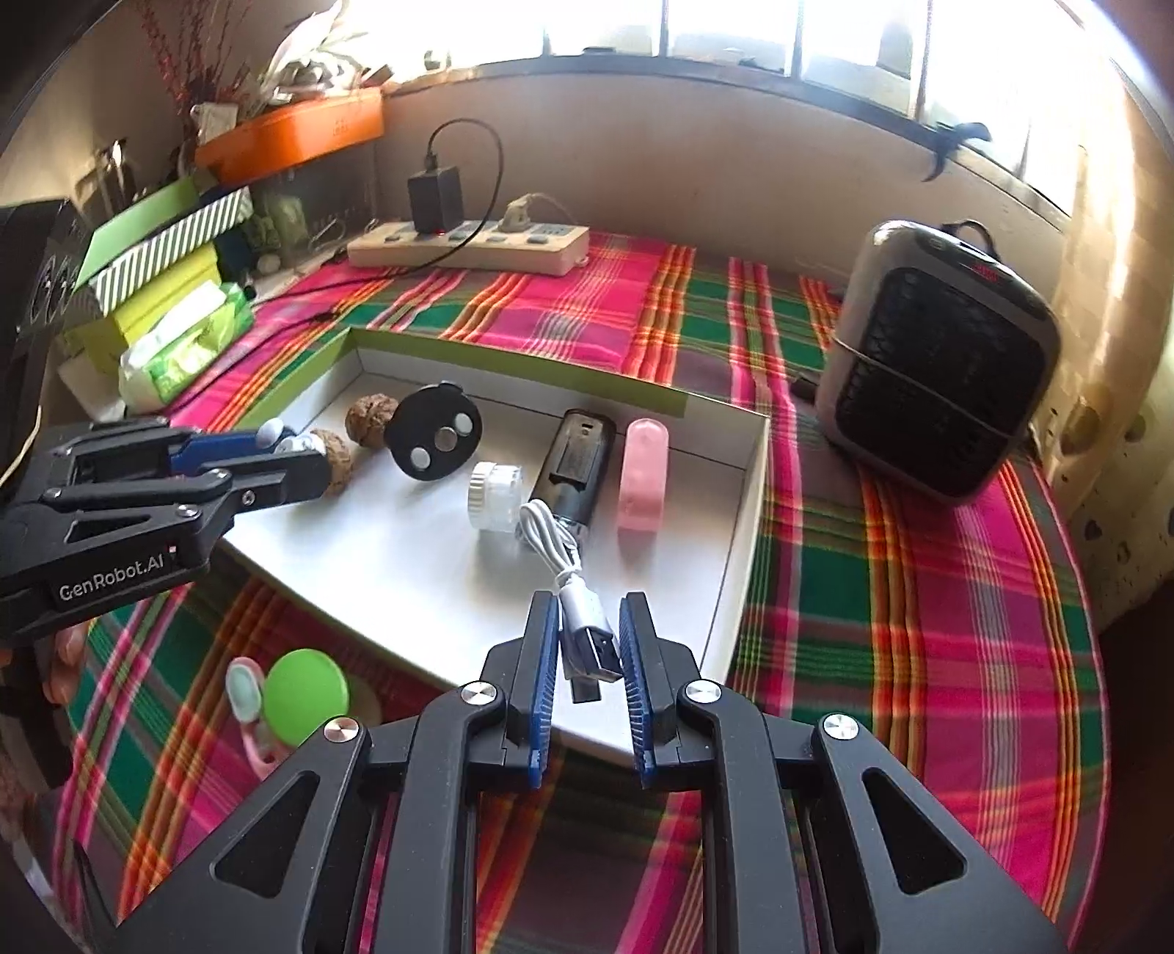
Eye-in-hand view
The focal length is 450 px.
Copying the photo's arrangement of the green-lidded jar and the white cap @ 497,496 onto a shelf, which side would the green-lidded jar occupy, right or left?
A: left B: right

A

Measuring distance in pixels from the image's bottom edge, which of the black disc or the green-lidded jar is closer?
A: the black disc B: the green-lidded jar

B

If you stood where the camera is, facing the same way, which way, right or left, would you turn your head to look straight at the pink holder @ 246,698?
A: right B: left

B

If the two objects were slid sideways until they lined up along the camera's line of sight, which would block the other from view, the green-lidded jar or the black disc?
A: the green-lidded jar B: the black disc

A

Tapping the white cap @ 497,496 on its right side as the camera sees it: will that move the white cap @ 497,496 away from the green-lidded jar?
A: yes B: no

B

